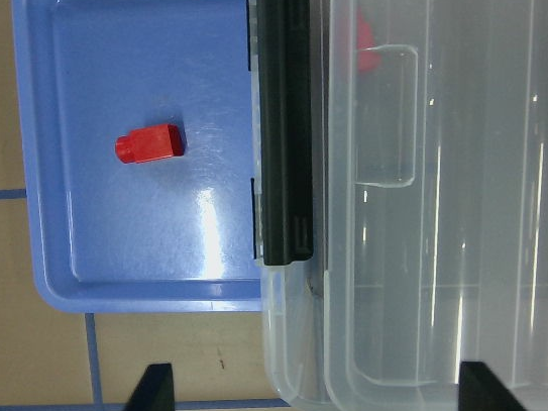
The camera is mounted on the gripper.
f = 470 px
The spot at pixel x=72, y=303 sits 464 millimetres from the camera.
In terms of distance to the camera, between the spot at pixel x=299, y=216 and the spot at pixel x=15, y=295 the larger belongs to the spot at pixel x=15, y=295.
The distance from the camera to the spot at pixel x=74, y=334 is 498 millimetres.
